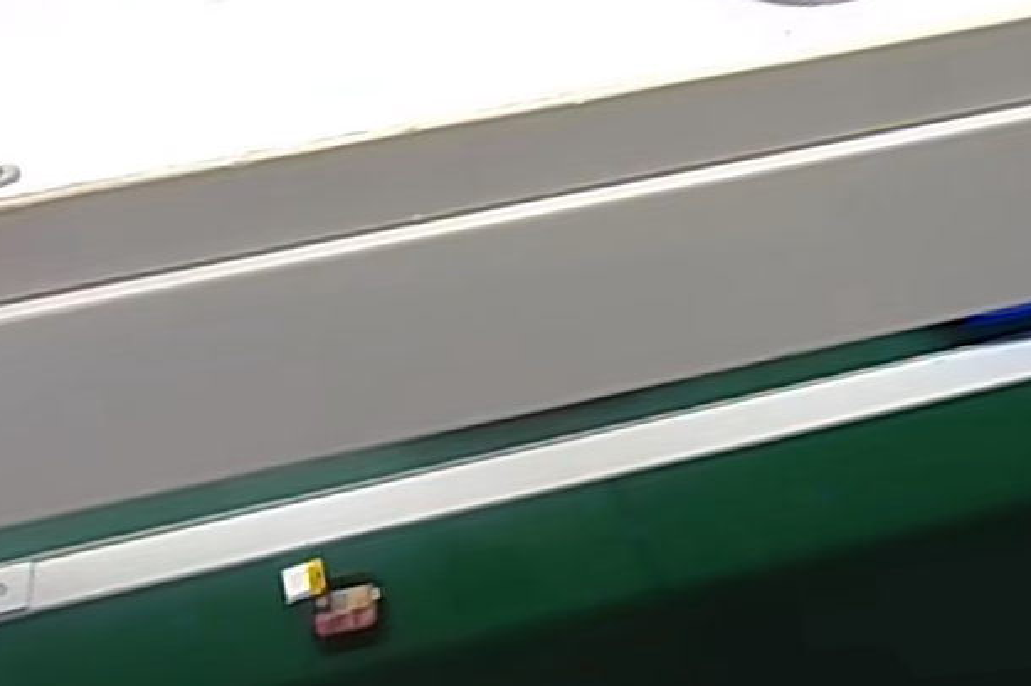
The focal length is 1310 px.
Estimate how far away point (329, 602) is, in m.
0.690
